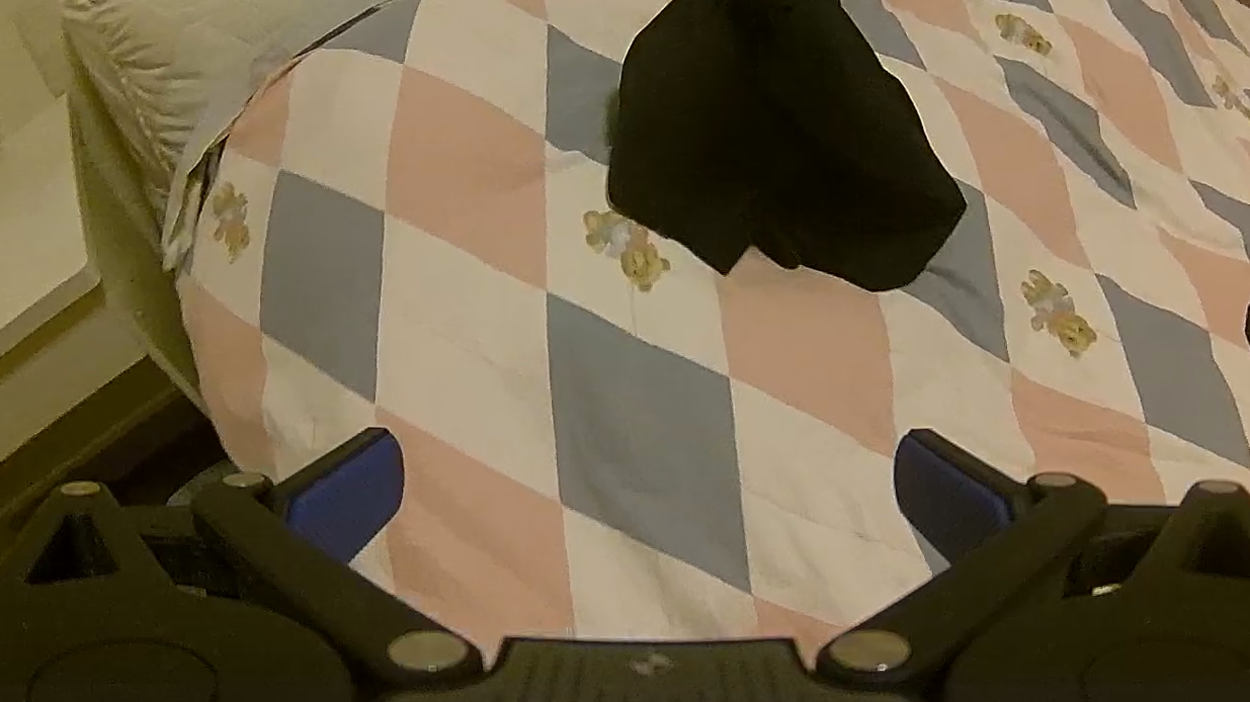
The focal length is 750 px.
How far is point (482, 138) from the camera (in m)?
0.58
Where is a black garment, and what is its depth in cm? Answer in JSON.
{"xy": [763, 125], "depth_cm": 50.0}
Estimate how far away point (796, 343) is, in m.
0.52
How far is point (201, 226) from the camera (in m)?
0.60
